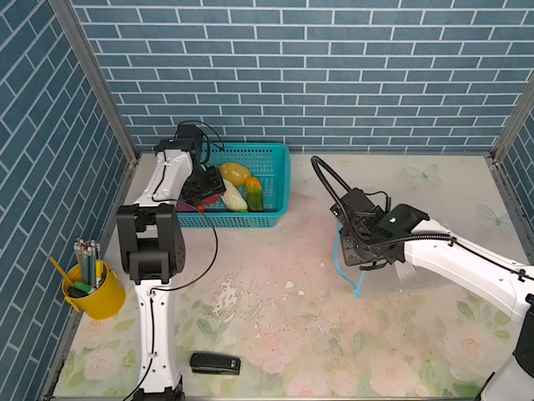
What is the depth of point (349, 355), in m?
0.845
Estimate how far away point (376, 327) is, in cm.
88.5
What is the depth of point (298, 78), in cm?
105.8
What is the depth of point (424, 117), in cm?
116.1
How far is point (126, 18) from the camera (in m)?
0.924
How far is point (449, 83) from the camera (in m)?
1.070
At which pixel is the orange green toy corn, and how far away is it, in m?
(254, 190), 1.083 m
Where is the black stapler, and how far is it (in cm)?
(202, 363), 79.9 cm
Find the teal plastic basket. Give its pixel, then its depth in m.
(270, 163), 1.144 m
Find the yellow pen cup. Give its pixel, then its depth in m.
(108, 301), 0.824 m
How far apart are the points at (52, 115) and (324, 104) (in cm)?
68.3
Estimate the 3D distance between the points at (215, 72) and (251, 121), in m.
0.192
